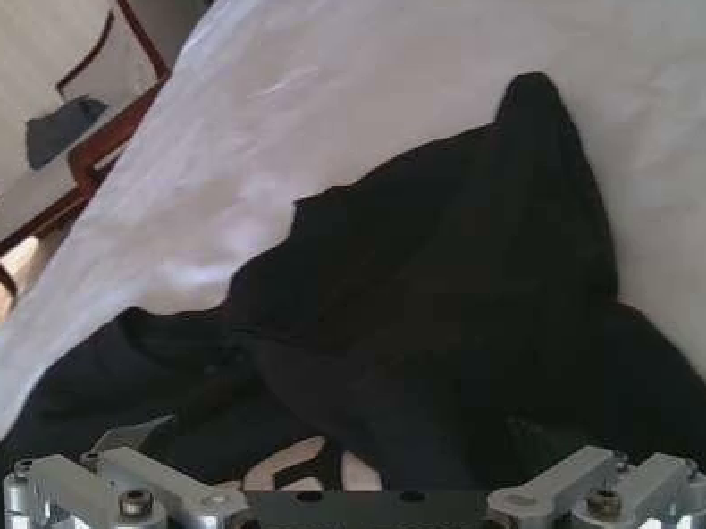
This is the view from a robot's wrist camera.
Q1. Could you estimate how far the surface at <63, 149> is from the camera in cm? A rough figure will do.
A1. Around 348 centimetres

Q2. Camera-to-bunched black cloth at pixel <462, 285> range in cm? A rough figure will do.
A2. Around 28 centimetres

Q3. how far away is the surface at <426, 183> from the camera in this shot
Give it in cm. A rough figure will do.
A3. Around 37 centimetres

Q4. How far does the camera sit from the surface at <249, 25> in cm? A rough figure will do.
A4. Around 96 centimetres

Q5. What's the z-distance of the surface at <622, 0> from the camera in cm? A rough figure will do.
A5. Around 38 centimetres

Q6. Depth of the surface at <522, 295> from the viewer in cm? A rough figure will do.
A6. Around 25 centimetres

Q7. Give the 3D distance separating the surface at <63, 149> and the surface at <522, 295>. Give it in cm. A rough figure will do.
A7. Around 362 centimetres

